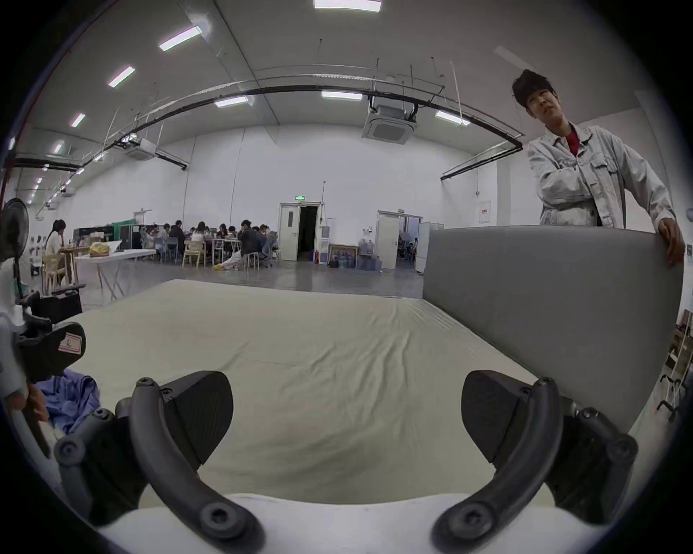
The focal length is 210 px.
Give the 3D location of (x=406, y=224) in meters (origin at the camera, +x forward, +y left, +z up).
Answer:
(7.667, -2.368, 2.062)

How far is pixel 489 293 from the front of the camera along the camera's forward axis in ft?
2.417

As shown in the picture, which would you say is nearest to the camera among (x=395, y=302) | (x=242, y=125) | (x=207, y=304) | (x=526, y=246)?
(x=526, y=246)

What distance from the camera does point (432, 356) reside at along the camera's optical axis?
63.2cm

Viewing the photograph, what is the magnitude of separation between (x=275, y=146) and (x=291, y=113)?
4.555ft

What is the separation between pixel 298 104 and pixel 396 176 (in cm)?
436.4

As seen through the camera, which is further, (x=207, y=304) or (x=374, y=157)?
(x=374, y=157)

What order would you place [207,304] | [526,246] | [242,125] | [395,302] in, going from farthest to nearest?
1. [242,125]
2. [395,302]
3. [207,304]
4. [526,246]

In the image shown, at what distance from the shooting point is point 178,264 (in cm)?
462.8

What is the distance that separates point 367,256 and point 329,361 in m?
6.264

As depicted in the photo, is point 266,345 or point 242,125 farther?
point 242,125

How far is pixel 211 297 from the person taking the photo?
1004 mm

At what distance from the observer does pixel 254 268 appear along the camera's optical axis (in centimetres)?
505.1

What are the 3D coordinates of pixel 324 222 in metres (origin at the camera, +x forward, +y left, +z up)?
(7.076, 0.763, 1.951)

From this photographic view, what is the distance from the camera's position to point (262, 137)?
247.35 inches

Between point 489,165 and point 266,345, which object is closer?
point 266,345

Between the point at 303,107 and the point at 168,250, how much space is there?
20.387 ft

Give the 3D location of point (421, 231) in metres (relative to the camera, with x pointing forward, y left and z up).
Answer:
(6.942, -2.713, 1.668)

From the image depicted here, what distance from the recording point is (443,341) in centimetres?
74.8

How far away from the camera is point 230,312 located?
855 millimetres

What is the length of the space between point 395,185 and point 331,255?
356.2cm

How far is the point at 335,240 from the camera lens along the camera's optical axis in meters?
7.229

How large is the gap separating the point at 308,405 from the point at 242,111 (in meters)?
8.420
